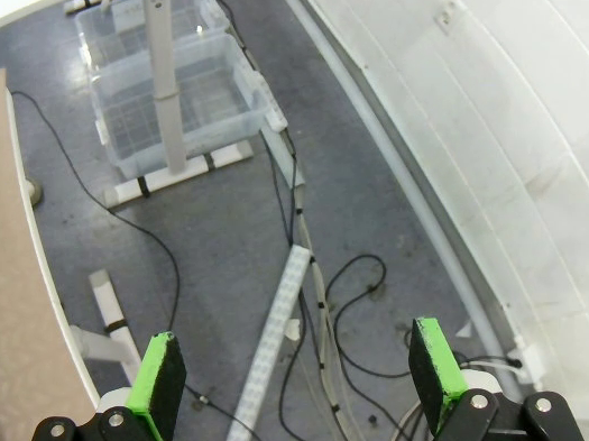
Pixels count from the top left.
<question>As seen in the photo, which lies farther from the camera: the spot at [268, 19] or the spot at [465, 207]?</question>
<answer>spot at [268, 19]</answer>
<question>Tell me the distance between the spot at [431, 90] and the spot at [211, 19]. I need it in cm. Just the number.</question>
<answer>84.9</answer>
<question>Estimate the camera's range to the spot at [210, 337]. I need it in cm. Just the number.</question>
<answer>114.3</answer>
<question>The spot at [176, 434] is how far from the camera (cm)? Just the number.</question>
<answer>103.2</answer>
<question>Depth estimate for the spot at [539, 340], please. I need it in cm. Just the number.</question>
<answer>109.0</answer>
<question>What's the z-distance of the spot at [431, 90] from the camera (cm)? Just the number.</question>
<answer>118.2</answer>
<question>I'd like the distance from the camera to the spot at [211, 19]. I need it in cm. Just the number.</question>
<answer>140.1</answer>
